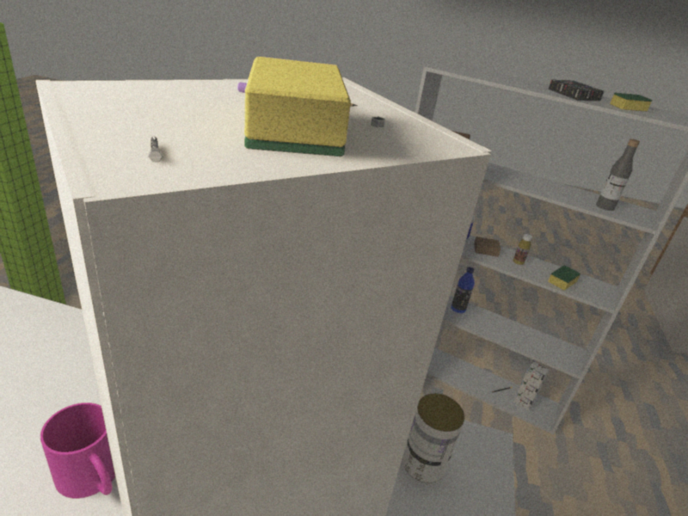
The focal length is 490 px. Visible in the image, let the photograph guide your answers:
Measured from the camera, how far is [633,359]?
252.2cm

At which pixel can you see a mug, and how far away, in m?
(83,463), 0.608 m

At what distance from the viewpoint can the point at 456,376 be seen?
2.250 m

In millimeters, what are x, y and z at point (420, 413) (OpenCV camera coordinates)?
(104, 212, 673)

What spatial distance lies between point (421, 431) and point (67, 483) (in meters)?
0.459

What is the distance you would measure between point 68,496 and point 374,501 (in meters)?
0.405

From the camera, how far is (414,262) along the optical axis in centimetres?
35.3

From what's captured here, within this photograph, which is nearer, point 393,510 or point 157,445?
point 157,445

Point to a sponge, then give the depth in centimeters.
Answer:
(296,107), 27.7 centimeters

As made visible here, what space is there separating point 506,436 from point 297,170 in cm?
70.0

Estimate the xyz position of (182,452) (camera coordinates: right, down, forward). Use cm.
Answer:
(-10.7, 13.0, 32.8)

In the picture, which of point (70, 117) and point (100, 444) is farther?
point (100, 444)

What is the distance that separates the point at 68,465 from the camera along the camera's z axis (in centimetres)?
60.2

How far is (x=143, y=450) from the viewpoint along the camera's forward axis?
30.8cm

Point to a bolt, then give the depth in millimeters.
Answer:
[154, 150], 253 millimeters

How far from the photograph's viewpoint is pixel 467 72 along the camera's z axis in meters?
1.687

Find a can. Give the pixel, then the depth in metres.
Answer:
[433,437], 0.664 metres

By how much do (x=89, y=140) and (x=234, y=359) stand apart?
0.151m

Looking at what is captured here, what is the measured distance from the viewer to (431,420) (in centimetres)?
66.2

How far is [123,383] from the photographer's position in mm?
273

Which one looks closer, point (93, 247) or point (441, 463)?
point (93, 247)
